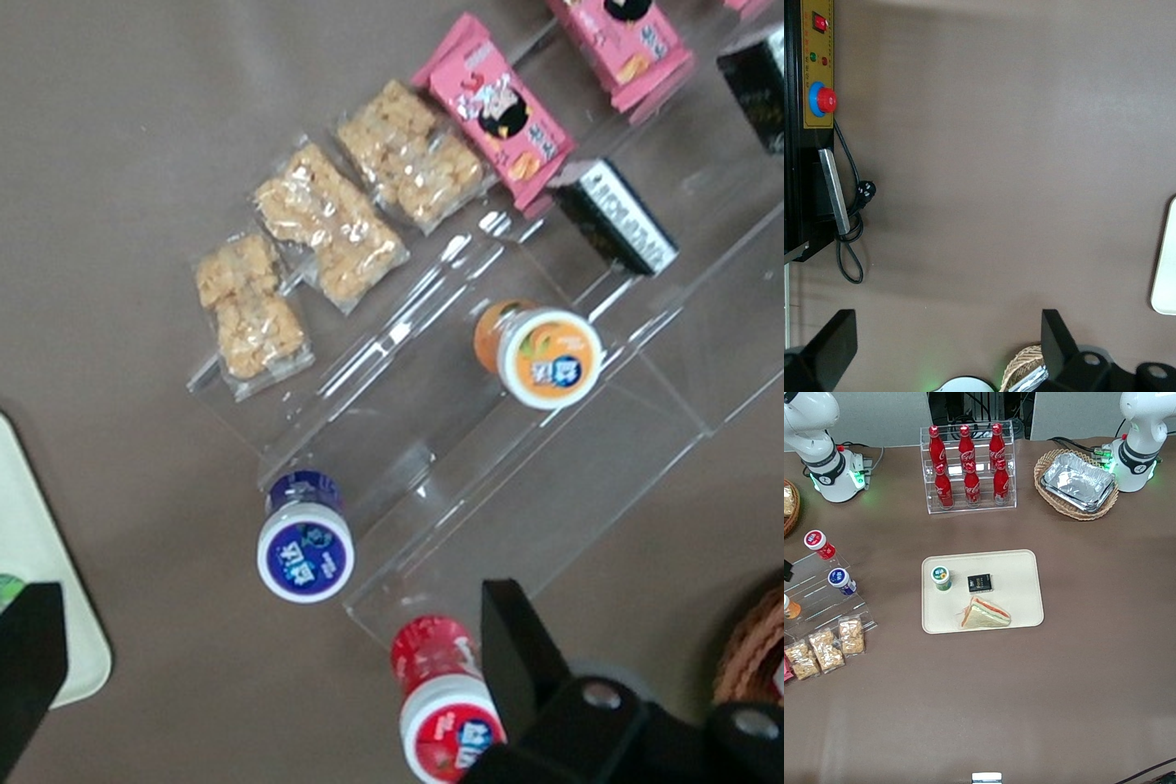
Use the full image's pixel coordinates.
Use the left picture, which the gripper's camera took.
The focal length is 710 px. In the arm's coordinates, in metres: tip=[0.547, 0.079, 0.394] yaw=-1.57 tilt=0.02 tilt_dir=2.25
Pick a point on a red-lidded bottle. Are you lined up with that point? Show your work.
Red-lidded bottle: at (449, 709)
Going straight down, the gripper lands at: (321, 340)
Error right in the picture ~ 0.065 m
Error up in the picture ~ -0.157 m
Picture right, in the arm's axes = (cos(yaw), sin(yaw)) = (cos(-1.57), sin(-1.57)) = (0.001, -1.000)
Picture up, in the arm's axes = (-sin(yaw), cos(yaw)) = (1.000, 0.001)
Move = error right * picture right + error up * picture up = 0.065 * (0.001, -1.000) + (-0.157) * (1.000, 0.001) = (-0.157, -0.065) m
New position = tip + move = (0.547, 0.079) + (-0.157, -0.065) = (0.390, 0.014) m
Length of the move = sqrt((-0.157)**2 + (-0.065)**2) = 0.170 m
Lined up (within 0.02 m)? 0.170 >= 0.02, so no
